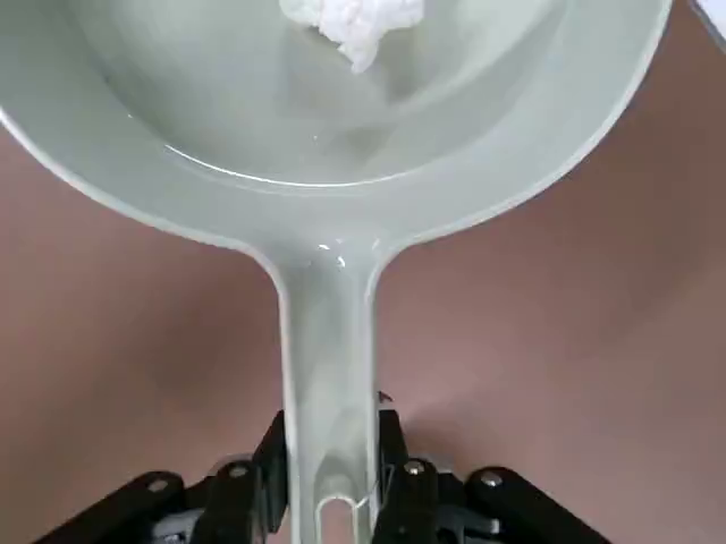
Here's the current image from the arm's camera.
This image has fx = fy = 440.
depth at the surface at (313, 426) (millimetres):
133
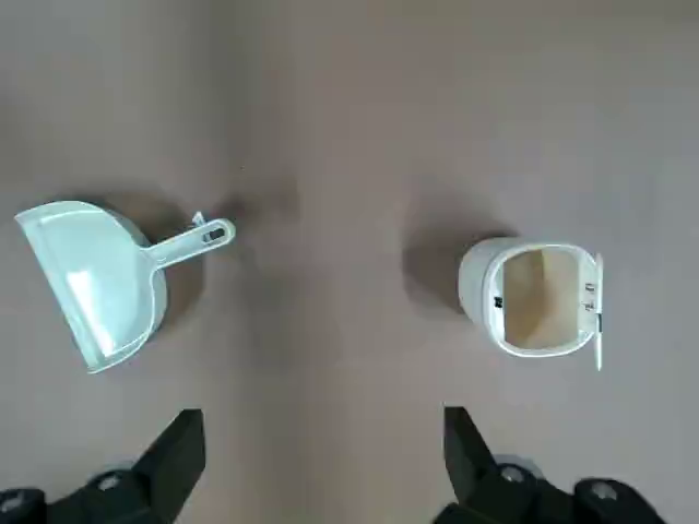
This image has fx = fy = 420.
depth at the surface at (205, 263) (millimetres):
580
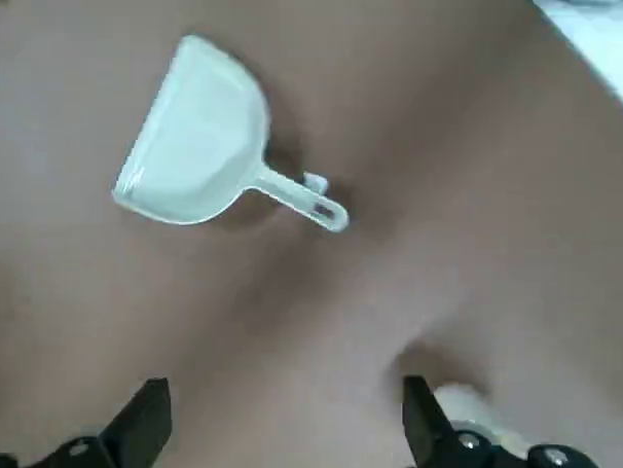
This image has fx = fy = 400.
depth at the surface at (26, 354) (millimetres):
558
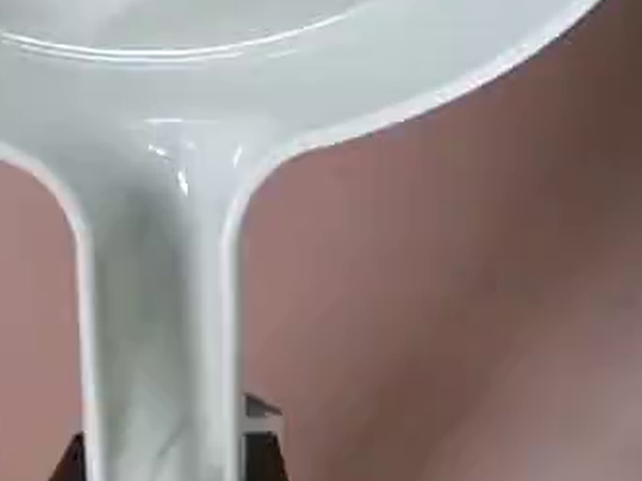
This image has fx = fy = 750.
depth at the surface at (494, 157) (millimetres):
486
